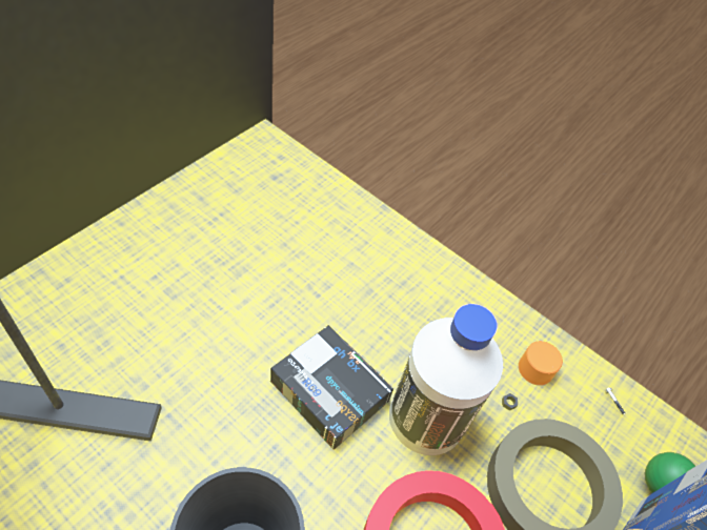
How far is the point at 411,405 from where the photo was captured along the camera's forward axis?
0.492 metres

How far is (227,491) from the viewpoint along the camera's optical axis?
44.5 cm

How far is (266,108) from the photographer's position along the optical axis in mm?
764

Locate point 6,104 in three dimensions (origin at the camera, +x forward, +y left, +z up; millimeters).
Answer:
(492, 273, 126)

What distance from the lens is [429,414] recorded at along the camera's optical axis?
481 millimetres

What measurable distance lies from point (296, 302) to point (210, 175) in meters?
0.196

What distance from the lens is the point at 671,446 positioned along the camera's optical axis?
571 millimetres

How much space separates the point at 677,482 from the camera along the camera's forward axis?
1.582ft

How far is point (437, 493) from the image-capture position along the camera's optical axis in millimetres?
499

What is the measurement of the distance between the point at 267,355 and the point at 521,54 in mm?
2176

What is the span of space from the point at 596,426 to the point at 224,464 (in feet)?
1.096

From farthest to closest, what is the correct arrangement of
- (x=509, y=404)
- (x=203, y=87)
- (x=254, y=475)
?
(x=203, y=87) → (x=509, y=404) → (x=254, y=475)

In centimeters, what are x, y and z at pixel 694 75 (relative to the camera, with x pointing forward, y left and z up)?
(247.1, -134.3, 74.7)

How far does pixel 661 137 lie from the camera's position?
221.0 cm

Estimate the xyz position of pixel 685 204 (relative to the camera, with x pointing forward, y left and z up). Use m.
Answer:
(2.014, -1.065, 0.194)

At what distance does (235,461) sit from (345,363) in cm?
12.3

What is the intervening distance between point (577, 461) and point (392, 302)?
8.72 inches

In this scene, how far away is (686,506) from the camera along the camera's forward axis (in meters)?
0.419

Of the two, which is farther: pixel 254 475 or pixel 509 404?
pixel 509 404

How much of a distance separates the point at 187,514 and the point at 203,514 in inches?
0.98

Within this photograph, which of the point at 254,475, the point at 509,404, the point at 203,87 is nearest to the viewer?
the point at 254,475

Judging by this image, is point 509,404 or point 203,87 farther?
point 203,87
